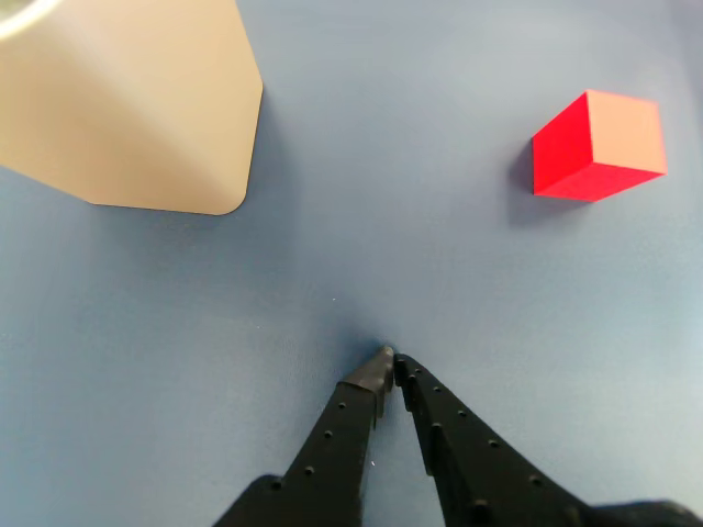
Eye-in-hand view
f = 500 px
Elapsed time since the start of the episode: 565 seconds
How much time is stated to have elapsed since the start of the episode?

The stated elapsed time is 565 seconds.

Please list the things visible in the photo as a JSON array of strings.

["red cube", "tan object with rounded corners", "black gripper", "blue-grey surface"]

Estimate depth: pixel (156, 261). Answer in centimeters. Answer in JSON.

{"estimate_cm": 16.3}

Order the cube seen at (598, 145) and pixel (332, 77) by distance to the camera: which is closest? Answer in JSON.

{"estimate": "cube seen at (598, 145)"}

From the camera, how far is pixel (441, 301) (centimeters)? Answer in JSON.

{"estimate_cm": 15.5}

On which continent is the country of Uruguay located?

Uruguay is located in South America.

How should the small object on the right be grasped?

Gently, by two opposite sides.

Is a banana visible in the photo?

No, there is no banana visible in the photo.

